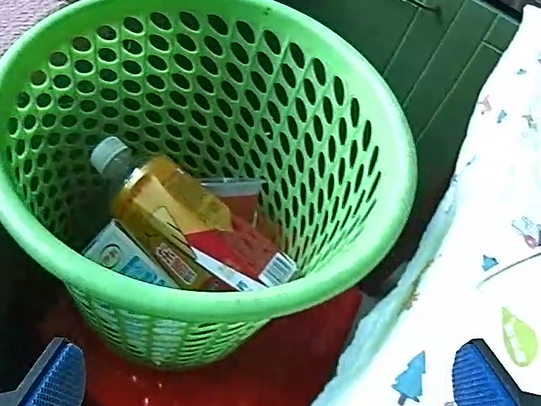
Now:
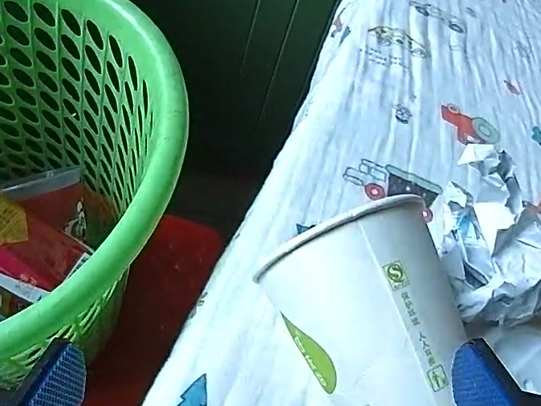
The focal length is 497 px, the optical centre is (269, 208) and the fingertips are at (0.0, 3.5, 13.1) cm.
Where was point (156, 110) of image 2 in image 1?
[383, 151]
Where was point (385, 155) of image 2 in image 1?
[536, 217]
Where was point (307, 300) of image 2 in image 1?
[525, 298]
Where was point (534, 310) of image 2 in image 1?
out of view
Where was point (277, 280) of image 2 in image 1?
[501, 283]
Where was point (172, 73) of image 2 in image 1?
[400, 124]
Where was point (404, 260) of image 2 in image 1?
out of view
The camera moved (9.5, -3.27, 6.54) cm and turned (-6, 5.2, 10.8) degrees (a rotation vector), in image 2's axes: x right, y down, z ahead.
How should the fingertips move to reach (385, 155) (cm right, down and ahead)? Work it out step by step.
In image 1: (536, 217)
Lens distortion: too large to triangulate
Depth ≈ 27.8 cm
Right of the camera = (x - centre x) × depth / focal length = (385 - 269) × 27.8 / 497 = 6.5 cm
Down from the camera = (y - centre y) × depth / focal length = (155 - 208) × 27.8 / 497 = -3.0 cm
From the fingertips = (right, down, depth) - fingertips = (6.5, -3.0, 27.8) - (0.0, 3.5, 13.1) = (6.5, -6.5, 14.7) cm
Between the fingers? no
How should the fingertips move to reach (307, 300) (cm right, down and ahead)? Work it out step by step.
In image 1: (525, 298)
Lens distortion: too large to triangulate
Depth ≈ 17.2 cm
Right of the camera = (x - centre x) × depth / focal length = (307 - 269) × 17.2 / 497 = 1.3 cm
Down from the camera = (y - centre y) × depth / focal length = (300 - 208) × 17.2 / 497 = 3.2 cm
From the fingertips = (right, down, depth) - fingertips = (1.3, 3.2, 17.2) - (0.0, 3.5, 13.1) = (1.3, -0.3, 4.1) cm
Between the fingers? no
